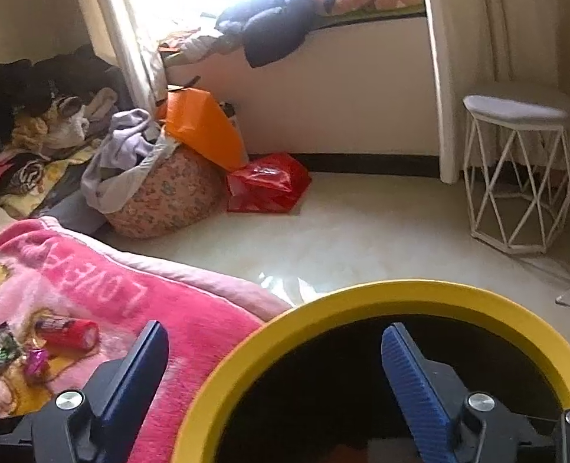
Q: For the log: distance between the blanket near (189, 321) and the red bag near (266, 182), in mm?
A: My estimate is 1197 millimeters.
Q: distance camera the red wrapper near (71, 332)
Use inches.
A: 13.2 inches.
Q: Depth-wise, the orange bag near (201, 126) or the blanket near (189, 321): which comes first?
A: Going with the blanket.
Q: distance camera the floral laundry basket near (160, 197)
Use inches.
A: I'd say 57.5 inches.
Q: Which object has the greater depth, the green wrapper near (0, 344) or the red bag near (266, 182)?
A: The red bag, by depth.
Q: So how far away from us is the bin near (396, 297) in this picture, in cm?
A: About 27.0 centimeters.
